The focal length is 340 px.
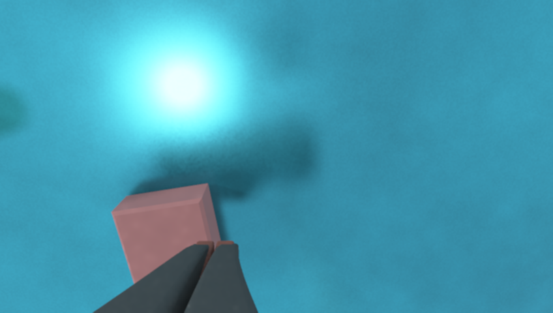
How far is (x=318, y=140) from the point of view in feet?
0.46

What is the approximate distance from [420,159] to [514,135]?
4.0cm

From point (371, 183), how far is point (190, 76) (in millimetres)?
86

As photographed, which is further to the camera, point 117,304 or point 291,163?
point 291,163

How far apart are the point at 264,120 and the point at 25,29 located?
93mm

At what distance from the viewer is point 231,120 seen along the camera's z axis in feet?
0.45

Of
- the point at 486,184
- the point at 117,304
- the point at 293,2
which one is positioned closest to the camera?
the point at 117,304

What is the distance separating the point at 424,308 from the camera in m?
0.17

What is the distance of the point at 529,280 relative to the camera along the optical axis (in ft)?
0.54

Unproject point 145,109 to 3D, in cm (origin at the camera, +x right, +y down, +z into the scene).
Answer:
(-5.1, -1.9, 13.5)

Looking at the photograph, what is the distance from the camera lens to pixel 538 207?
0.15m

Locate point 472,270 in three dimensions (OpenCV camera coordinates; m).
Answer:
(0.093, 0.054, 0.163)

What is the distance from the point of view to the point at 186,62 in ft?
0.43

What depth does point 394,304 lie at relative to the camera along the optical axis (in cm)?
16.6

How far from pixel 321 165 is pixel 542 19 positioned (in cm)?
10.1

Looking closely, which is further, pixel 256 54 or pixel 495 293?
pixel 495 293

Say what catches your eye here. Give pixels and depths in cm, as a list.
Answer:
- block (164, 225): 13.0 cm

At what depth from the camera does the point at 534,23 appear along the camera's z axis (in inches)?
5.19
